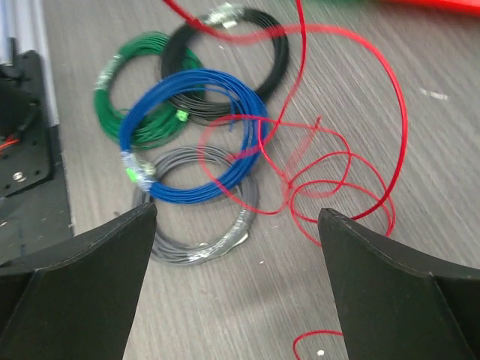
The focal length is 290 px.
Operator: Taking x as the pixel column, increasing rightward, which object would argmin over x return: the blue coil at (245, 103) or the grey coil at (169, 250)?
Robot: the grey coil
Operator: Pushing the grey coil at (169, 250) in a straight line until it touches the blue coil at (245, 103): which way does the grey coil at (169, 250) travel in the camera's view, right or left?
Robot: right
